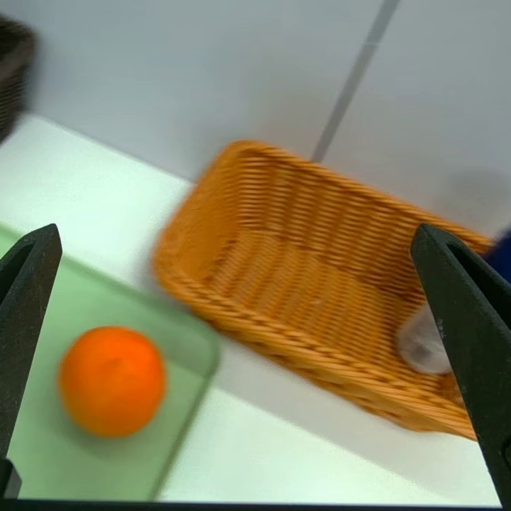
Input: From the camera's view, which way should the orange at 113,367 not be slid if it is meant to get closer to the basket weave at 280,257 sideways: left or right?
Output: left
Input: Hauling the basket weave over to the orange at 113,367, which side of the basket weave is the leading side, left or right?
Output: left
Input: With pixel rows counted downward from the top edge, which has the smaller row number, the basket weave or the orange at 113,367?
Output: the basket weave
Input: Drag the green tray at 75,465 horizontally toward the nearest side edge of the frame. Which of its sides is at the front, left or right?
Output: left
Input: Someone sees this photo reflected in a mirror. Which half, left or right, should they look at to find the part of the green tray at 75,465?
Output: right
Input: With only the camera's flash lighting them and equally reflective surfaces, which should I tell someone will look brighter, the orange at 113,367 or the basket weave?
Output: the orange
